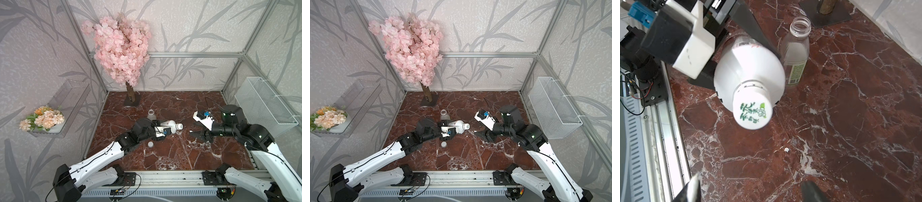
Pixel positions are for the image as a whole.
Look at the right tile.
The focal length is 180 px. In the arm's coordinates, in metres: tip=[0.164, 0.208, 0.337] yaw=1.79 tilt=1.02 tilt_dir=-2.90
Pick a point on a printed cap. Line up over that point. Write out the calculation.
Printed cap: at (752, 112)
Going straight down, the gripper lands at: (755, 201)
Error right in the picture ≈ 0.000 m
Error up in the picture ≈ 0.047 m
Picture right, in the arm's axes = (cos(yaw), sin(yaw)) = (cos(1.79), sin(1.79)) = (-0.217, 0.976)
Picture up, in the arm's axes = (-sin(yaw), cos(yaw)) = (-0.976, -0.217)
Move = error right × picture right + error up × picture up = 0.000 × (-0.217, 0.976) + 0.047 × (-0.976, -0.217) = (-0.046, -0.010) m
Goal = tip + move = (0.164, 0.208) + (-0.046, -0.010) = (0.118, 0.198) m
Distance to move = √((-0.046)² + (-0.010)²) = 0.047 m
Lined up before moving (within 0.02 m)? 0.047 ≥ 0.02, so no
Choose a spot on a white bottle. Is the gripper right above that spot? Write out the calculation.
White bottle: at (748, 67)
Going straight down, the gripper lands at: (755, 201)
Error right in the picture ≈ -0.003 m
Error up in the picture ≈ 0.091 m
Picture right, in the arm's axes = (cos(yaw), sin(yaw)) = (cos(1.79), sin(1.79)) = (-0.217, 0.976)
Picture up, in the arm's axes = (-sin(yaw), cos(yaw)) = (-0.976, -0.217)
Move = error right × picture right + error up × picture up = -0.003 × (-0.217, 0.976) + 0.091 × (-0.976, -0.217) = (-0.088, -0.023) m
Goal = tip + move = (0.164, 0.208) + (-0.088, -0.023) = (0.076, 0.185) m
Distance to move = √((-0.088)² + (-0.023)²) = 0.091 m
Lined up (within 0.02 m)? 0.091 ≥ 0.02, so no
